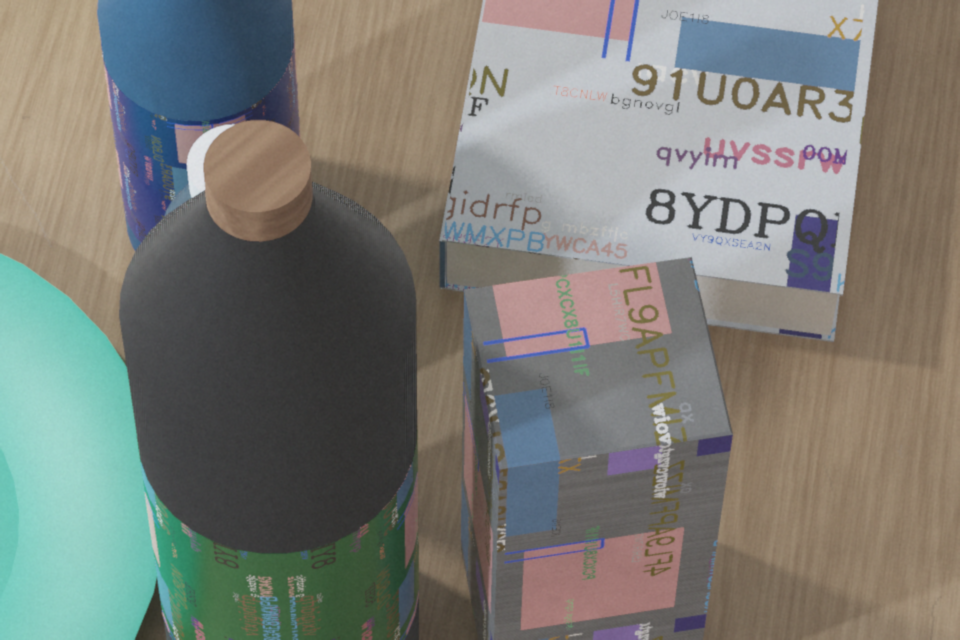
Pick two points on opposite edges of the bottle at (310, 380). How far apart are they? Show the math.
Physical span ≈ 8.6 cm
Endpoints: (129, 382), (416, 379)
Span in pixels = √((416 - 129)² + (382 - 379)²) = 287 px
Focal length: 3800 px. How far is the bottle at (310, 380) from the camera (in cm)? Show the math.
Distance = focal length × physical span / span in pixels = 3800 × 8.6 / 287 = 113.9 cm
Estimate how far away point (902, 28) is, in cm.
145.4
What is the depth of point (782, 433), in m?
1.37
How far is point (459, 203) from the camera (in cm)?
137.2
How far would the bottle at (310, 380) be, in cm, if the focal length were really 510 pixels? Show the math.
Distance = focal length × physical span / span in pixels = 510 × 8.6 / 287 = 15.3 cm
